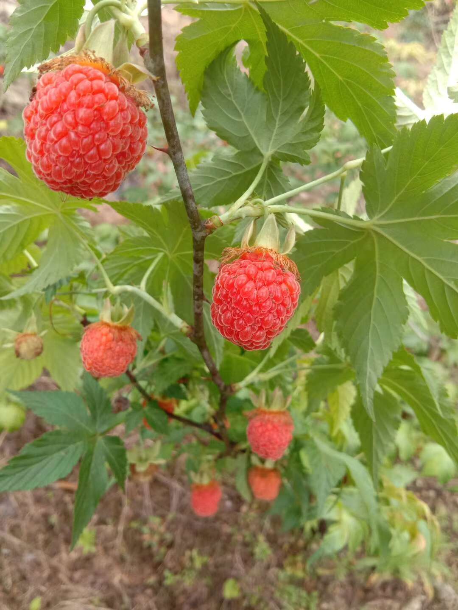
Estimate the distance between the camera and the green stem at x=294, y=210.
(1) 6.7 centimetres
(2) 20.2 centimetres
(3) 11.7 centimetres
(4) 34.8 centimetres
(3) 11.7 centimetres
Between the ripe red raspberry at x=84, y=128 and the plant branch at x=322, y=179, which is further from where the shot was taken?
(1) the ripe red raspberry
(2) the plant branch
(2) the plant branch
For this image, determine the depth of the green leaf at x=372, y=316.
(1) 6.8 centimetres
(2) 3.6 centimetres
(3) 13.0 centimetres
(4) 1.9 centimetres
(3) 13.0 centimetres
